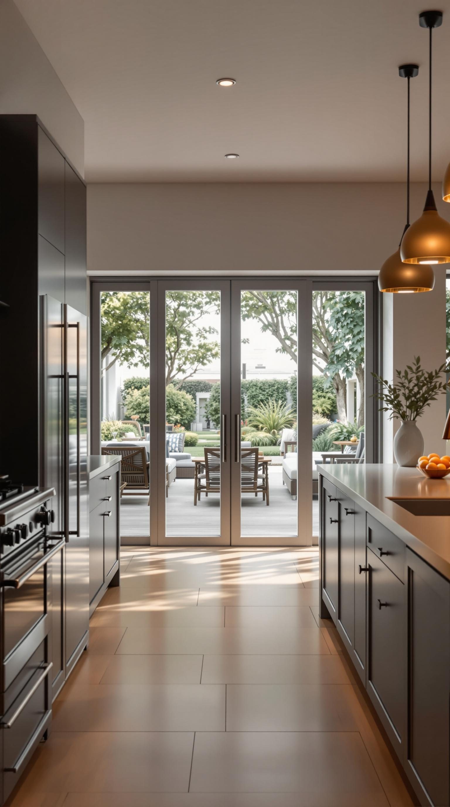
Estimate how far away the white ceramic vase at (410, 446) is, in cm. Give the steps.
Endpoints: (408, 420), (408, 467)
True size ~ 28.8 cm
Size in pixels = 467 - 420 = 47 px
Focal length ~ 630 px
Depth = focal length * true size / size in pixels = 630 * 28.8 / 47 = 386.0 cm
